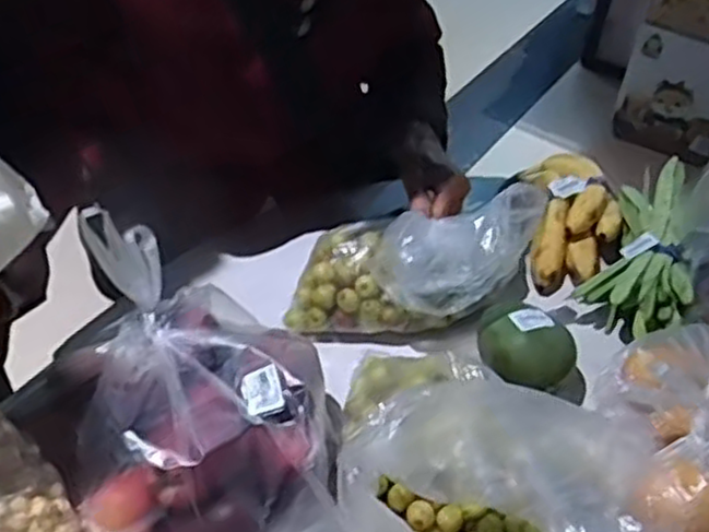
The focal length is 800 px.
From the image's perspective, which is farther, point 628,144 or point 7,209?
point 628,144

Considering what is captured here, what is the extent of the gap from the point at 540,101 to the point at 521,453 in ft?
7.664

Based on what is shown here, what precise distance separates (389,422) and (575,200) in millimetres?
513

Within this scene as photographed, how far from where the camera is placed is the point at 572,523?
0.590 meters

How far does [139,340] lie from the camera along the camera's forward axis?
0.701 meters

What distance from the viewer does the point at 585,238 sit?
0.936 meters

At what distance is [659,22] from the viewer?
2353 millimetres

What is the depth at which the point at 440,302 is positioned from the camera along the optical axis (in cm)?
81.3

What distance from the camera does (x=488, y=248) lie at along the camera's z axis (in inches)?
30.02

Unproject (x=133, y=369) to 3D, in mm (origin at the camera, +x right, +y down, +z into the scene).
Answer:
(-184, 88, 687)

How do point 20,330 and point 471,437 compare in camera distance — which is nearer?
point 471,437

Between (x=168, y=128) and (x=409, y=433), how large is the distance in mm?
395

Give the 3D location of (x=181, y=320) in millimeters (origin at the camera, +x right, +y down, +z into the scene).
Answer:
(-153, 49, 728)

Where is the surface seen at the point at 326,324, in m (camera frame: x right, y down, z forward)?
(-0.029, 0.062, 0.838)

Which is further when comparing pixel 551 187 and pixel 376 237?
pixel 551 187

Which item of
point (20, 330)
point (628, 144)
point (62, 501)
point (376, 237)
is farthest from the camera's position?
point (628, 144)

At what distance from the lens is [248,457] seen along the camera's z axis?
633mm

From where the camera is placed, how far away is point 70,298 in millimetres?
1095

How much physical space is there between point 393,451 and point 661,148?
7.971ft

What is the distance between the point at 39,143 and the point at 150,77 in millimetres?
147

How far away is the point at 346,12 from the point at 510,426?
44.1 centimetres

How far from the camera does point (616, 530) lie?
0.558m

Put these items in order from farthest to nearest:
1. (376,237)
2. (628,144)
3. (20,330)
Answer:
1. (628,144)
2. (20,330)
3. (376,237)
